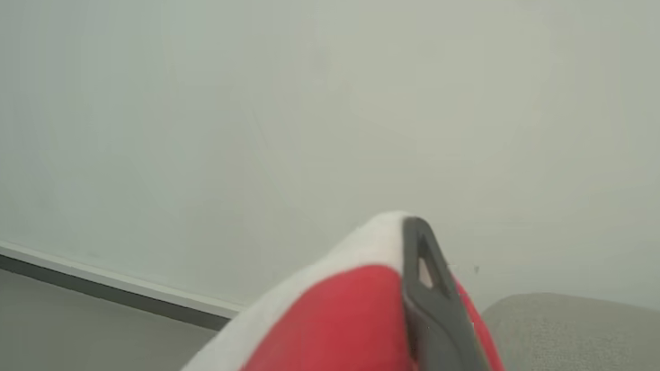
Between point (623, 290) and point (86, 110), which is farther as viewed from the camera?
point (86, 110)

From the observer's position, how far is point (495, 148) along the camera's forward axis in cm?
53.5

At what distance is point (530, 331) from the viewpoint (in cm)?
38.5

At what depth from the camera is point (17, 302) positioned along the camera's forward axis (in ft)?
2.876

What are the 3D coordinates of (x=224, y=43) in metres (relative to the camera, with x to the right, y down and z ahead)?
(-0.136, -0.186, 0.629)

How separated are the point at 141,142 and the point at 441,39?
48.0 cm

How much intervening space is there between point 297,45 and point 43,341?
652mm

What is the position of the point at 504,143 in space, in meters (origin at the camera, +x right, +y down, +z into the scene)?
(0.220, -0.055, 0.529)

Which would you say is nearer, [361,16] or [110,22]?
[361,16]

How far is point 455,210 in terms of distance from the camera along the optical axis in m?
0.581

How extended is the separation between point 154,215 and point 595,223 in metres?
0.679

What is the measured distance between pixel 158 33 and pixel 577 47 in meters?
0.545

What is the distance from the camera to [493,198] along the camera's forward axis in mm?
557

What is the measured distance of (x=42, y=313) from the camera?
2.804 ft

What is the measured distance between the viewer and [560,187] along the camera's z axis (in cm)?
51.8

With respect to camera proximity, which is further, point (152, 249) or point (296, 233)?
point (152, 249)

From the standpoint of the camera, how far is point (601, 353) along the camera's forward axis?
1.109 feet

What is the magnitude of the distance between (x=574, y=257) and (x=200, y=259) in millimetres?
593

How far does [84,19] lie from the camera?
698 mm

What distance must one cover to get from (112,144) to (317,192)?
340mm

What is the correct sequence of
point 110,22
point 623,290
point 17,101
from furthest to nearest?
point 17,101 > point 110,22 > point 623,290

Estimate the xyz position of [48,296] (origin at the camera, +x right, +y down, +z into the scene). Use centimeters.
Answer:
(-51.7, 21.0, 89.1)

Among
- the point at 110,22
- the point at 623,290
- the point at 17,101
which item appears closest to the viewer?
the point at 623,290
